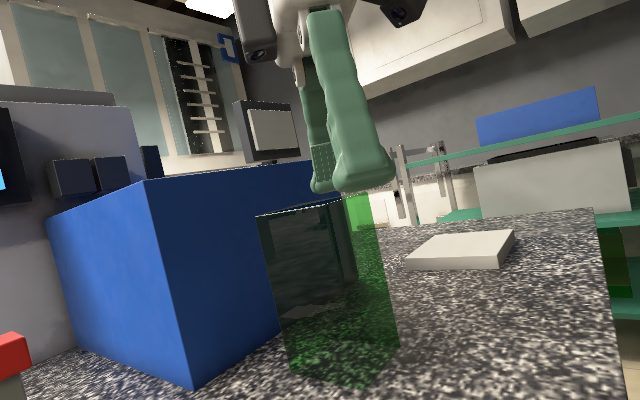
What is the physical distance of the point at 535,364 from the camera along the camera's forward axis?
14.50 inches

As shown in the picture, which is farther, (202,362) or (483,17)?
(483,17)

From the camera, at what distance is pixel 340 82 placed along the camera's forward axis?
0.170 meters

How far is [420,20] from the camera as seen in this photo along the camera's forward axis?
2811 mm

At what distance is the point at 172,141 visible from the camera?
12.875 feet

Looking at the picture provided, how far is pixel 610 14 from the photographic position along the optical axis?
2.670m

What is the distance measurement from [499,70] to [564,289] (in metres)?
3.263

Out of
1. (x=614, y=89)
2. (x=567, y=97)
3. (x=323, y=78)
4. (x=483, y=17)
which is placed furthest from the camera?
(x=614, y=89)

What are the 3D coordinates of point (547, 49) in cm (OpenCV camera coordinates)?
(198.4, -131.3, 294.4)

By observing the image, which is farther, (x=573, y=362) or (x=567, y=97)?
(x=567, y=97)

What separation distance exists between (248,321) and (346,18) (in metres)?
0.484

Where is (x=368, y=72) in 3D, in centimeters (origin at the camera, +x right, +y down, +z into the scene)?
(45.7, -120.1, 317.8)

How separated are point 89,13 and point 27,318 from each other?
3.749m

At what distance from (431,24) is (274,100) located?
2.686m

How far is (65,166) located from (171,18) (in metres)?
4.215

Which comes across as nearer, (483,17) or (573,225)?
(573,225)

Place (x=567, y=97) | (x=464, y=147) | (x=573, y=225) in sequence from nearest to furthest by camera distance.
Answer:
(x=573, y=225), (x=567, y=97), (x=464, y=147)

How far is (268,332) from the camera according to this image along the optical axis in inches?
22.80

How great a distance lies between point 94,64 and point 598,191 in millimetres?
4238

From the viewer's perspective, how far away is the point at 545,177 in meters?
1.772

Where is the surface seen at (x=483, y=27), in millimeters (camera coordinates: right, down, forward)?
(1239, -1307, 2557)

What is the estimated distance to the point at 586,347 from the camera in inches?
14.87

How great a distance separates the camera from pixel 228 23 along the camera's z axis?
5.236 meters
